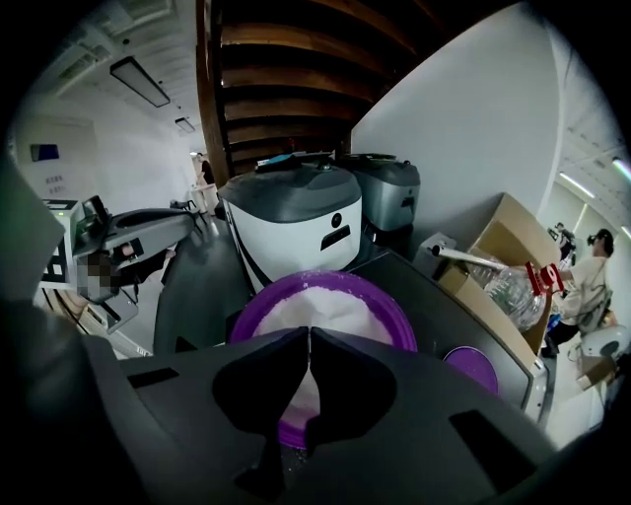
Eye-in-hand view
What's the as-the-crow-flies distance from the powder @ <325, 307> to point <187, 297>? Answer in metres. 1.87 metres
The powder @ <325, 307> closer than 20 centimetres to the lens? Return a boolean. true
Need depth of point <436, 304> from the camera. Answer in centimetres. 29 centimetres
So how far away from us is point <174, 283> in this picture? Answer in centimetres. 150 centimetres
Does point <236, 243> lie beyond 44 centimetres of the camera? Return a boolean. true
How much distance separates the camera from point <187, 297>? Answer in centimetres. 134 centimetres
